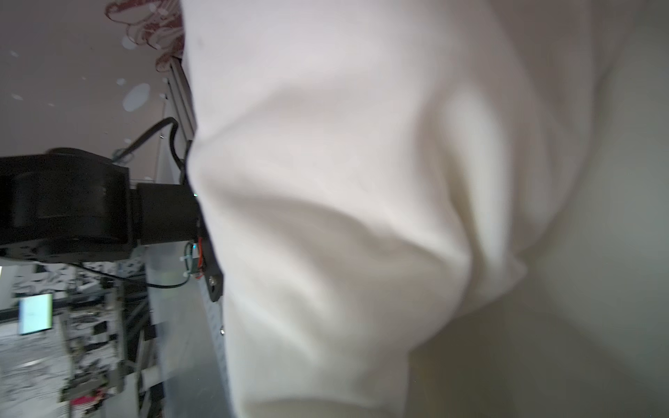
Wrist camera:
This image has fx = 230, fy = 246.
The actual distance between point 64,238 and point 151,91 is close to 384 mm.
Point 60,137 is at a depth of 432 mm.
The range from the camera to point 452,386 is 94 mm.
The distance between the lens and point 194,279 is 320 mm.
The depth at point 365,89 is 45 mm.
